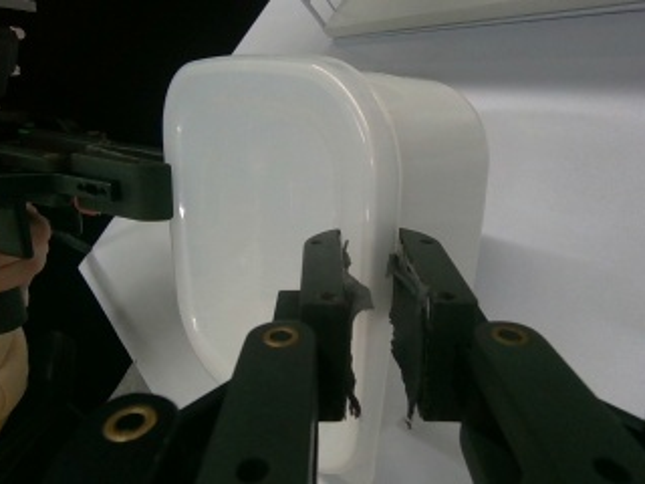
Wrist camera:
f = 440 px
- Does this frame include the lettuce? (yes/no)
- no
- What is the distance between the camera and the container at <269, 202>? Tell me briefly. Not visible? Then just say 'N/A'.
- From the lens, the container at <269, 202> is about 14.3 centimetres away.
